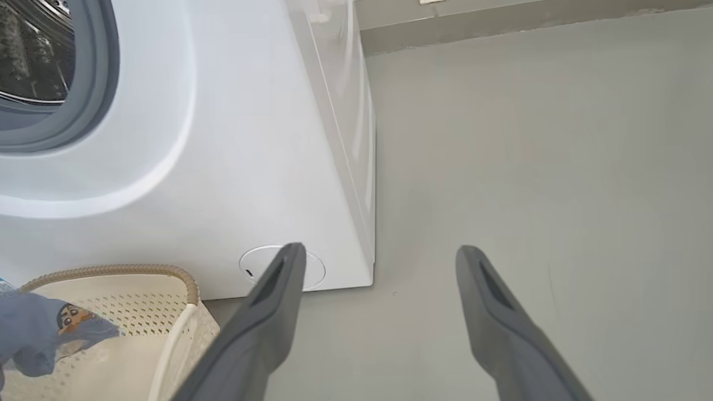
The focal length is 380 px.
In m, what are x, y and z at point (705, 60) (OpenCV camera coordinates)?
(0.683, -0.274, 0.689)

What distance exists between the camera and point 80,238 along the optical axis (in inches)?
16.99

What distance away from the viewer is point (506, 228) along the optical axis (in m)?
0.521

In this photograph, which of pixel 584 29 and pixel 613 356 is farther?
pixel 584 29

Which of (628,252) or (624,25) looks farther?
(624,25)

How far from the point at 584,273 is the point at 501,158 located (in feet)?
0.781

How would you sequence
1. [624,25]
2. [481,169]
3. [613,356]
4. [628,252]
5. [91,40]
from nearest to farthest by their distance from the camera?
[91,40] → [613,356] → [628,252] → [481,169] → [624,25]

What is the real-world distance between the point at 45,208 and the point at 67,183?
0.158 feet

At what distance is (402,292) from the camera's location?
48.8 centimetres

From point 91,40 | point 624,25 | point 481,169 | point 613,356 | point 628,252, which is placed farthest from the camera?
point 624,25

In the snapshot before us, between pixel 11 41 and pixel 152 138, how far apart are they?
358 millimetres

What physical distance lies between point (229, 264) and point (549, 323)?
0.374m

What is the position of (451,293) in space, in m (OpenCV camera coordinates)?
(0.119, 0.115, 0.470)

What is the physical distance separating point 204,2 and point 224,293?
1.211ft

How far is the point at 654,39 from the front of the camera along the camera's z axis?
0.784 meters

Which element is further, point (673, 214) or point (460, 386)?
point (673, 214)

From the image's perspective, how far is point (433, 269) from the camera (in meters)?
0.501

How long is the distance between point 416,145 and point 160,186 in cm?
44.9

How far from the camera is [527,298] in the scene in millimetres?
445

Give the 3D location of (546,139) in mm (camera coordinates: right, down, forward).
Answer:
(324, -103, 630)

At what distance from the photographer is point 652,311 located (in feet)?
1.312

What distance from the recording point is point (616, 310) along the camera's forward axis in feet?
1.345

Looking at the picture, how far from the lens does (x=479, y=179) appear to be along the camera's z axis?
1.969 feet
